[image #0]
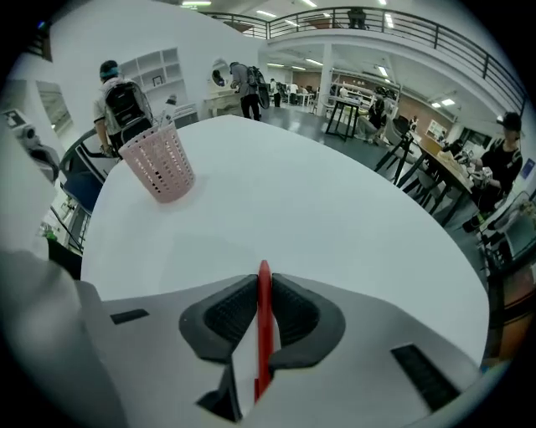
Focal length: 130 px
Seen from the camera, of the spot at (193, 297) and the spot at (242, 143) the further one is the spot at (242, 143).
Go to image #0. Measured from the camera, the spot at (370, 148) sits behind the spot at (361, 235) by 73.7 inches.
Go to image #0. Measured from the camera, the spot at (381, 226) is 5.5 inches away.
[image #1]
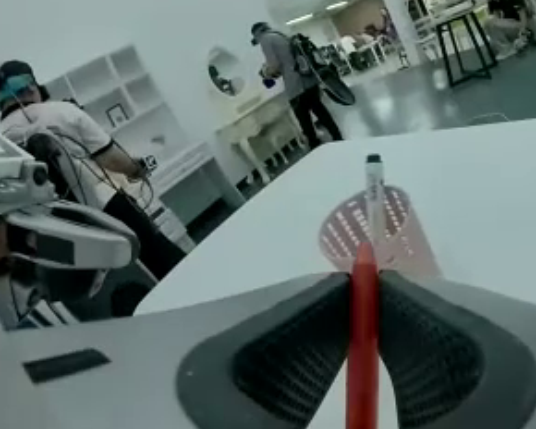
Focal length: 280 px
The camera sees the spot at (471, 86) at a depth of 80.3 inches.
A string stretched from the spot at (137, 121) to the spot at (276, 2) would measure 154.3 inches.
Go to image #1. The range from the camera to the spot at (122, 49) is 93.7 inches.
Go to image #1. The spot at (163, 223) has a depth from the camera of 92.1 inches.
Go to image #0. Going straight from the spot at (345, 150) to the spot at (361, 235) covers 93.9 inches.
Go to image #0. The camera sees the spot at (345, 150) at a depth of 72.6 inches.
